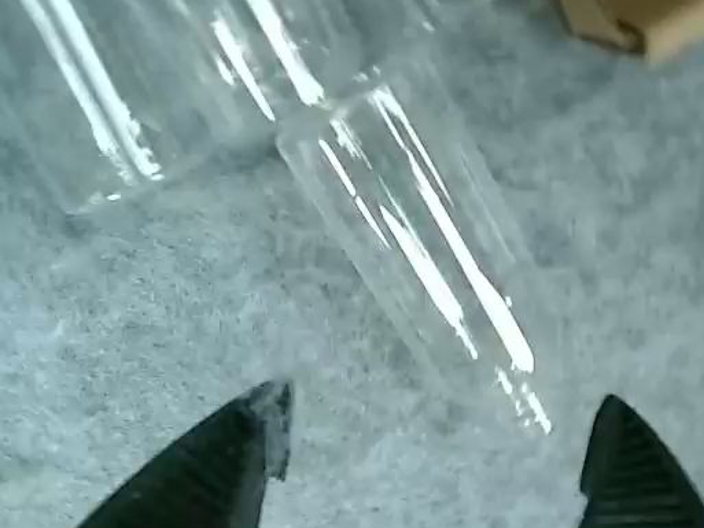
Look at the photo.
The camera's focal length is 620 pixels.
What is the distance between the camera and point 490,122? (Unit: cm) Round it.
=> 17 cm.
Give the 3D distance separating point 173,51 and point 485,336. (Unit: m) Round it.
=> 0.13 m.
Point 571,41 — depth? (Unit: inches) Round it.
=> 7 in.
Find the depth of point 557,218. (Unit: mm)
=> 185 mm.
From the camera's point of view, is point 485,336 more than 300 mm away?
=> No.
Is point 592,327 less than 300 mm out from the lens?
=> Yes.
